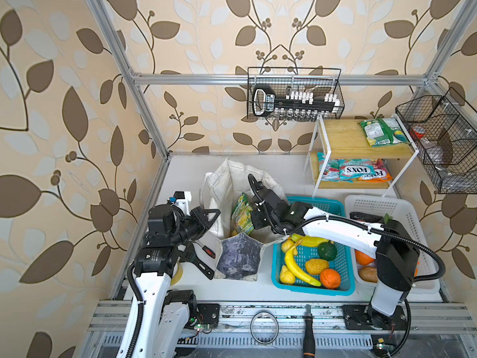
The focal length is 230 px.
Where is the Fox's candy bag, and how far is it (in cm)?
(352, 170), 88.2 cm
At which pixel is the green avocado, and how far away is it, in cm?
(327, 251), 83.1 cm
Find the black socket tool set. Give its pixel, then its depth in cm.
(297, 106), 85.1 cm
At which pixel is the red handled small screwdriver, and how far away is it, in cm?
(205, 249), 89.0 cm
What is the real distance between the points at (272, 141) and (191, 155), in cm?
44.1
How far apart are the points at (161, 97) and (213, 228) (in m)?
0.665
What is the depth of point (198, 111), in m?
1.065
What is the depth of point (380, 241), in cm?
48.0
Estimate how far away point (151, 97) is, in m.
1.013
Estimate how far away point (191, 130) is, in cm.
115.2
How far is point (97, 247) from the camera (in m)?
0.776
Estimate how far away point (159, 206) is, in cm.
58.3
